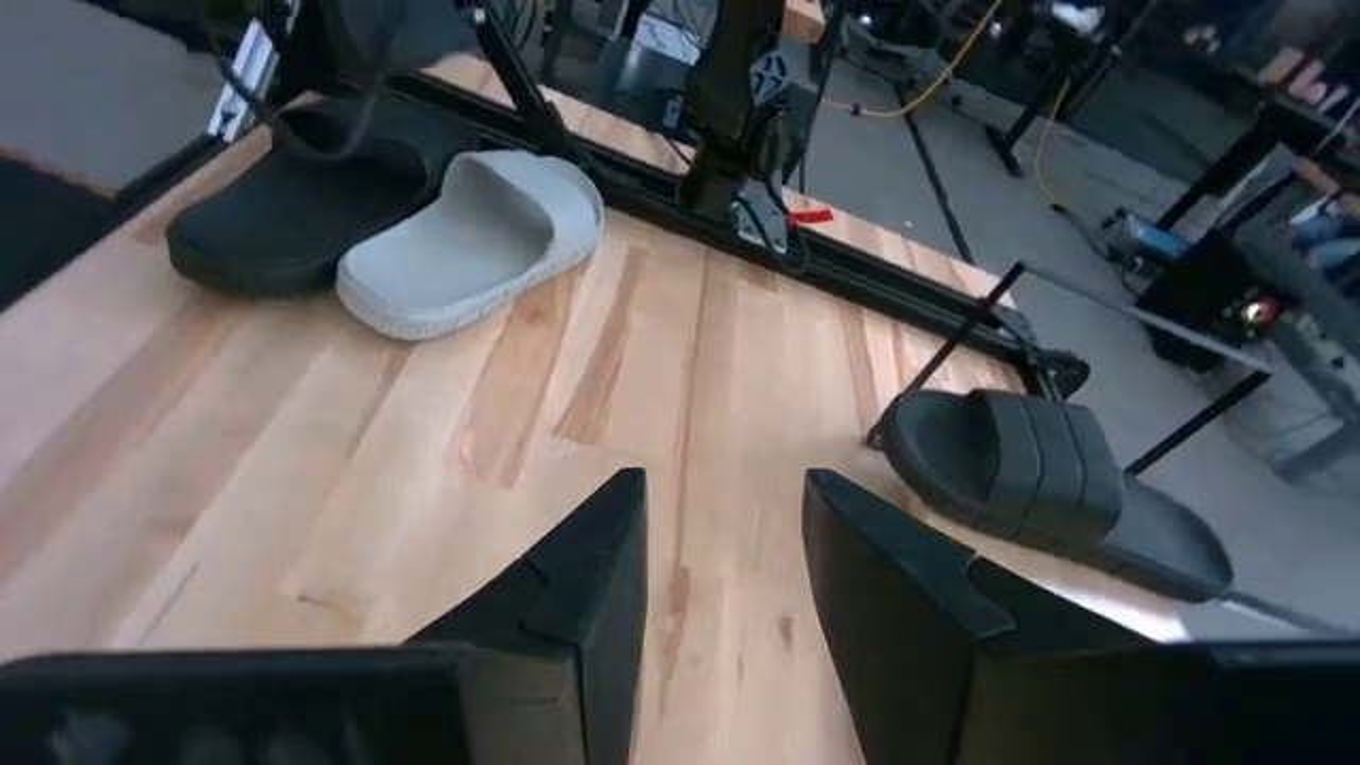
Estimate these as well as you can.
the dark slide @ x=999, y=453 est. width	10.0 cm.
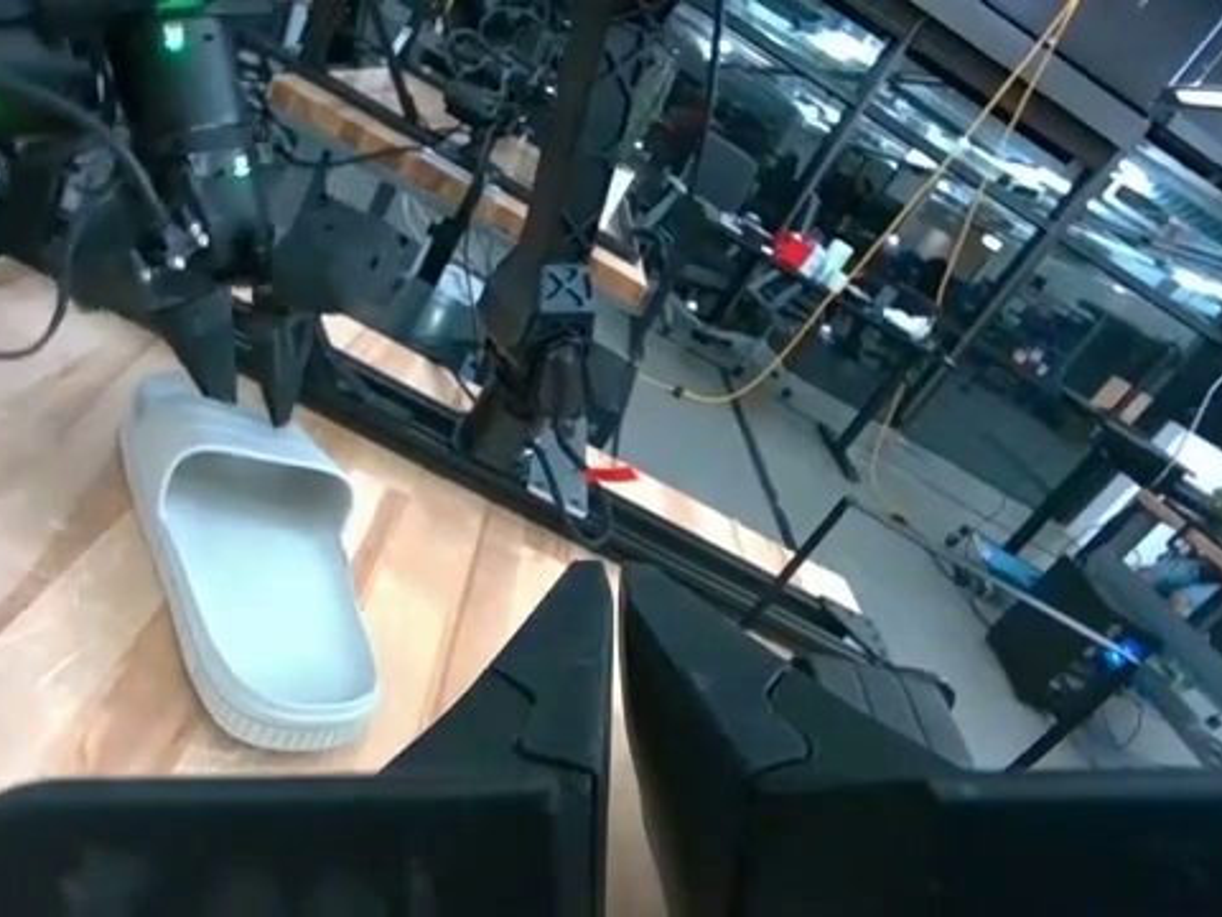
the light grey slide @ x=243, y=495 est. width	9.7 cm.
